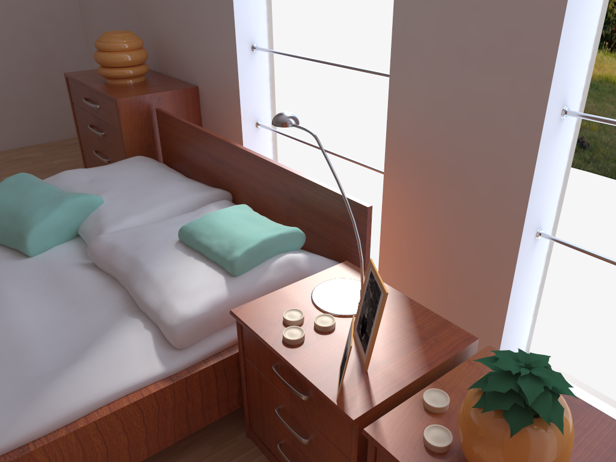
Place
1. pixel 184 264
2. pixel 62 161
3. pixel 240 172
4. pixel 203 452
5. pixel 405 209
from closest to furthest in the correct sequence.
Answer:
pixel 203 452 < pixel 184 264 < pixel 405 209 < pixel 240 172 < pixel 62 161

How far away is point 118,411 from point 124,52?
6.49 ft

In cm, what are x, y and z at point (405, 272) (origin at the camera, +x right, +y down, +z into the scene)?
(33, 14, 182)

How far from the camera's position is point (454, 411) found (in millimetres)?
990

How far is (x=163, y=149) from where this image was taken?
8.37 feet

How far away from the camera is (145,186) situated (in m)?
2.09

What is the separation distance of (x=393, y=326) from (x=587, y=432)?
43 centimetres

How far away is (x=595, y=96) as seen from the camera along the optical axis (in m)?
3.17

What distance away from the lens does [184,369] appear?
1.32 meters

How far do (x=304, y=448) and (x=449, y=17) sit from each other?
1.13 m

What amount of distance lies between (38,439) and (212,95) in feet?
5.86

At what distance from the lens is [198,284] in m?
1.44

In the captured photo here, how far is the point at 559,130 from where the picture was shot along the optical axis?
4.36 feet

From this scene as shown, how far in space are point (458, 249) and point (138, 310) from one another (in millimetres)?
941

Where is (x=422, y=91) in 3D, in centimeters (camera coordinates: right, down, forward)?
(33, -40, 153)

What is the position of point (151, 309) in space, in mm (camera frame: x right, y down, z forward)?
(-410, 206, 1403)

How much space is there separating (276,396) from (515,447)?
0.62 m

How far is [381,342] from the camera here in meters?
1.17

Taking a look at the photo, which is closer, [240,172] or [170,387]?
[170,387]

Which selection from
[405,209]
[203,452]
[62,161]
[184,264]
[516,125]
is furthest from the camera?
[62,161]

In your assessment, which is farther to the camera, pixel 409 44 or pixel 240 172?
pixel 240 172

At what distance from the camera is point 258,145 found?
8.20 ft

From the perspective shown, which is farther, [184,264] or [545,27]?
[184,264]
